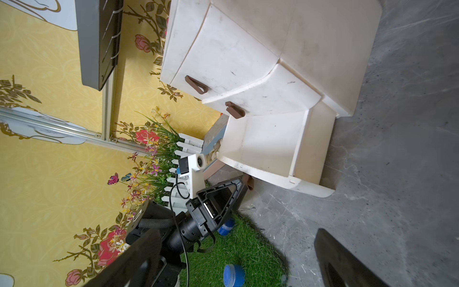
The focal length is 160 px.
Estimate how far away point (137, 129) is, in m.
0.76
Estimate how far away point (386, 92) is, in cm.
21.6
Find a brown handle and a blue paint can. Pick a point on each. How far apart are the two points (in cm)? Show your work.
Brown handle: at (196, 85), depth ≈ 24.2 cm
Blue paint can: at (233, 273), depth ≈ 30.1 cm
Difference across the image ≈ 31.2 cm
Depth difference = 30.1 - 24.2 = 5.9 cm
Total distance = √(difference across the image² + depth difference²) = √(31.2² + 5.9²) = 31.8 cm
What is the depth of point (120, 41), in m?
0.47
